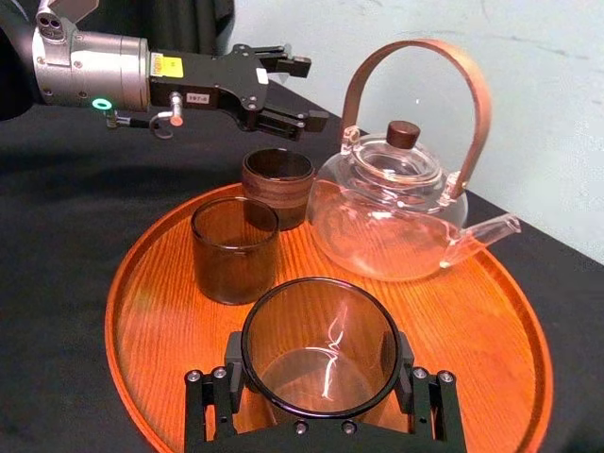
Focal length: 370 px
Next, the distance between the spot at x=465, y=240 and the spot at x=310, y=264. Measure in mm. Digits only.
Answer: 132
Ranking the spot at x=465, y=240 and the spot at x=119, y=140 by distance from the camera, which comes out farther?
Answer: spot at x=119, y=140
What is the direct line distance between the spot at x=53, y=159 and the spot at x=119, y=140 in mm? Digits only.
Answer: 87
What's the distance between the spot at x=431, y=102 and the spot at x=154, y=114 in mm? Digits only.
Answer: 421
